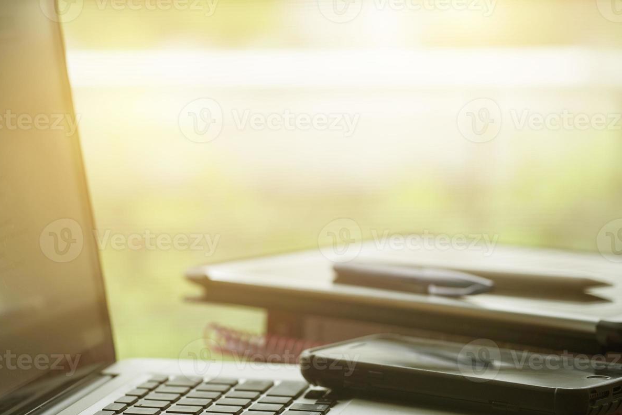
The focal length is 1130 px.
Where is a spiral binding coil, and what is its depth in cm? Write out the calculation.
Location: (255, 344)
Edge pixels: (204, 337), (326, 343)
Span in pixels = √((326 − 204)² + (343 − 337)²) = 122 px
True span ≈ 8.2 cm
Distance = focal length × true span ÷ span in pixels = 1130 × 8.2 ÷ 122 = 76.0 cm
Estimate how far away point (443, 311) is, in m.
0.647
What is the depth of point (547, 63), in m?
0.892
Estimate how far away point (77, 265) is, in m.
0.665
